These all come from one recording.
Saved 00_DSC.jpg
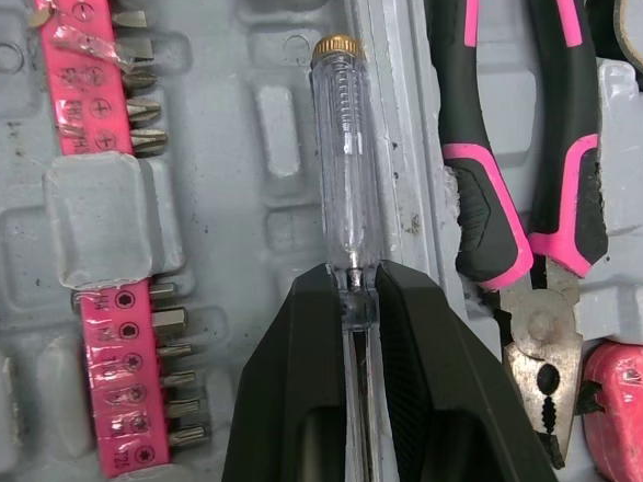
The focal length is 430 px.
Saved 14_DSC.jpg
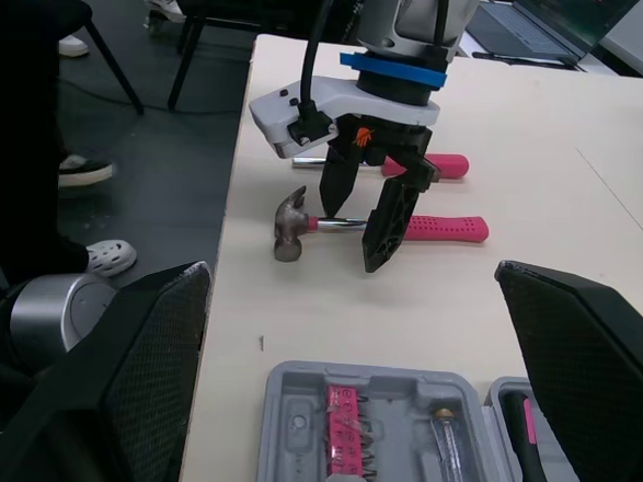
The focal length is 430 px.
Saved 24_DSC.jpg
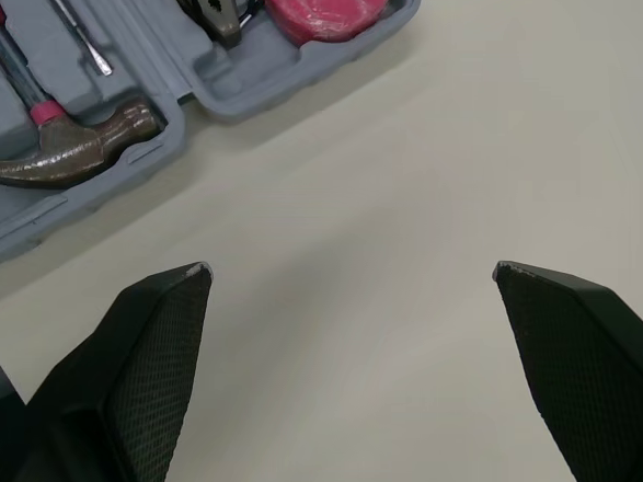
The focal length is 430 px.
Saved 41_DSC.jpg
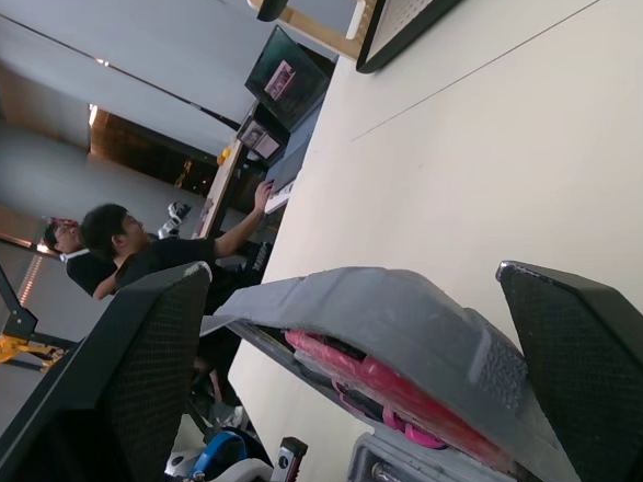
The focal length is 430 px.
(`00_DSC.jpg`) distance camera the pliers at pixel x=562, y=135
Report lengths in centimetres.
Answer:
The estimated depth of the pliers at pixel x=562, y=135 from the camera is 12.8 centimeters.
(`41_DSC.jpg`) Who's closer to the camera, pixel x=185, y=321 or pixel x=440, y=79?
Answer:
The nearer to the camera, of pixel x=185, y=321 and pixel x=440, y=79, is pixel x=185, y=321.
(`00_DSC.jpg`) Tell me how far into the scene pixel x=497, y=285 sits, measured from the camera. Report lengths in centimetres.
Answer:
The distance from the camera to pixel x=497, y=285 is 12.4 centimeters.
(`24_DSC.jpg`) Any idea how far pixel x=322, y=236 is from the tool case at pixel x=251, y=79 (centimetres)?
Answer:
A straight line from pixel x=322, y=236 to the tool case at pixel x=251, y=79 would be 7.9 centimeters long.
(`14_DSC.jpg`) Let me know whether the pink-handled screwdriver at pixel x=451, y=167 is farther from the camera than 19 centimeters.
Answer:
Yes
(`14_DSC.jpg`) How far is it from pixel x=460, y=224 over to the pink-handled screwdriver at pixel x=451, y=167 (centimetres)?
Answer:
The pink-handled screwdriver at pixel x=451, y=167 lies at a distance from pixel x=460, y=224 of about 8.1 centimeters.
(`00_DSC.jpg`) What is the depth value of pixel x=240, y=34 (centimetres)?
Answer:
The distance from the camera to pixel x=240, y=34 is 11.7 centimeters.
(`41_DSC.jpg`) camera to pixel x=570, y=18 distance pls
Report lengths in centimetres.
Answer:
The camera sees pixel x=570, y=18 at a depth of 24.8 centimeters.
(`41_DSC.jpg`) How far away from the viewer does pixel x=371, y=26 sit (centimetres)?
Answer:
Pixel x=371, y=26 is at a depth of 56.5 centimeters.
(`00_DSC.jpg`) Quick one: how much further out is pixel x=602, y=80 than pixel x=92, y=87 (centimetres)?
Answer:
Along the optical axis, pixel x=602, y=80 is offset behind pixel x=92, y=87 by 2.8 centimeters.
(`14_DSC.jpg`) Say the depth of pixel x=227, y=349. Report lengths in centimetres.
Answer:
Pixel x=227, y=349 sits 26.8 centimeters from the camera.
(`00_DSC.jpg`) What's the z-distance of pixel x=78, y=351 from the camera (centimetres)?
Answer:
Looking through the camera, pixel x=78, y=351 is about 10.5 centimeters away.
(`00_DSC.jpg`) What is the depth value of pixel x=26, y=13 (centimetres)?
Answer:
Looking through the camera, pixel x=26, y=13 is about 11.0 centimeters away.
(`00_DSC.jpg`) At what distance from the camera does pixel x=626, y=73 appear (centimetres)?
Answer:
Seen from the camera, pixel x=626, y=73 lies at a depth of 13.2 centimeters.
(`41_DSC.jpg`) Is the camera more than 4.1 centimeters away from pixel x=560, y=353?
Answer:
Yes
